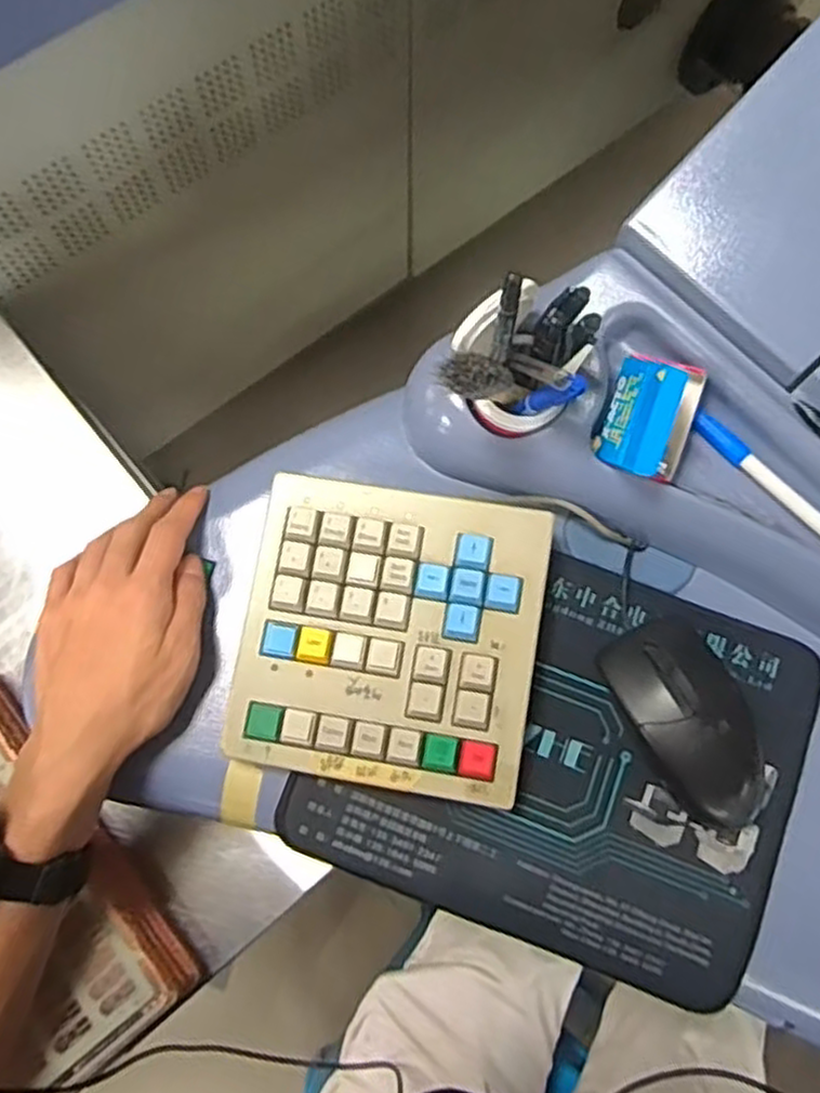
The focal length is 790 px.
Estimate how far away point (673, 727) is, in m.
0.400
